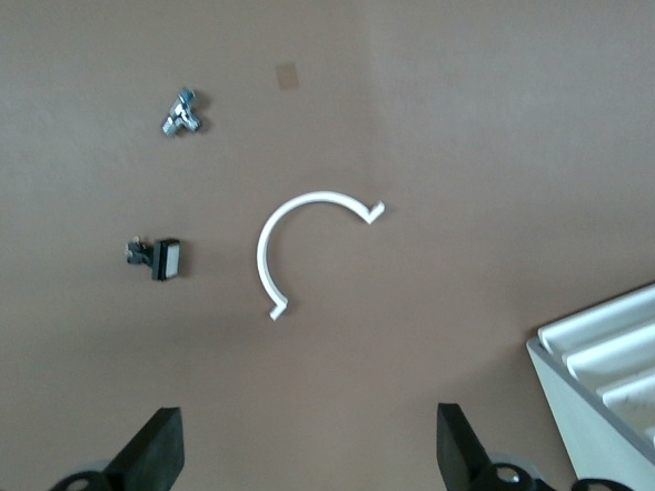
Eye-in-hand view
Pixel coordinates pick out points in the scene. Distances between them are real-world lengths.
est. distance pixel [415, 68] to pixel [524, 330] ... 36.3cm
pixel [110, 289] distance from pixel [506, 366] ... 53.5cm
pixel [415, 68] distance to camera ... 51.0cm
